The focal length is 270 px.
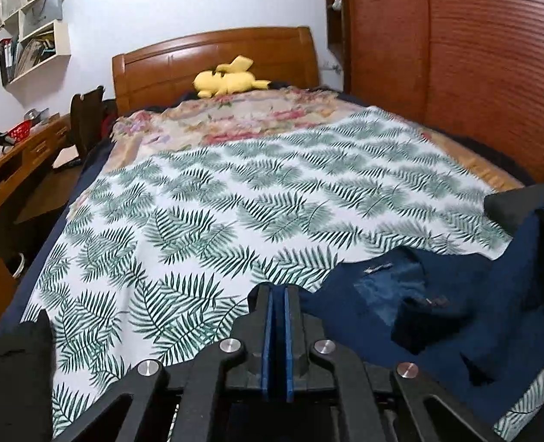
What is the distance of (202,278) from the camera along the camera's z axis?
0.40 meters

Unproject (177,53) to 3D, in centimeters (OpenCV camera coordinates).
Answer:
(-59.8, -104.7, 134.5)

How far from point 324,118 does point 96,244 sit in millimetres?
943

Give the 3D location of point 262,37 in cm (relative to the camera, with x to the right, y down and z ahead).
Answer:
(-7.5, -120.2, 144.1)

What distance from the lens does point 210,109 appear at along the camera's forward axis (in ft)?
4.24

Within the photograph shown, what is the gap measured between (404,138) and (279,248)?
0.61 m

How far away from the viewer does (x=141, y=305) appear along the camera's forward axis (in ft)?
1.15

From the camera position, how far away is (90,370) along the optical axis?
0.846 ft

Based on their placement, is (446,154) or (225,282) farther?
(446,154)

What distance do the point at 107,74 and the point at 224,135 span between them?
3.740ft

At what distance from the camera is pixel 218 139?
956mm

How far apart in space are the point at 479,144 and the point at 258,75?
4.395ft

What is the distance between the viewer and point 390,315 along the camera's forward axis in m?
0.30

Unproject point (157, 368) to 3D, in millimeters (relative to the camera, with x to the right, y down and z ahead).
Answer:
(-35, 44, 65)

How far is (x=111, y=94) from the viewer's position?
4.526ft

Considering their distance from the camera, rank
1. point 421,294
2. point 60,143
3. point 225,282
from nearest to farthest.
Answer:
point 421,294, point 225,282, point 60,143

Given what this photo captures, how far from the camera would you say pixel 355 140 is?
818 mm

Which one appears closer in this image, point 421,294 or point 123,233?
point 421,294

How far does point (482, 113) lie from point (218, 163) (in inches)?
36.68

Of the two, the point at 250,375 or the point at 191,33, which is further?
the point at 191,33

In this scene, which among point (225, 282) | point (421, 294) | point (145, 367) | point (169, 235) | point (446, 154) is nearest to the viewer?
point (145, 367)

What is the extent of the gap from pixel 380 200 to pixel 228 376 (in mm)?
531

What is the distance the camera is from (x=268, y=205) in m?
0.55
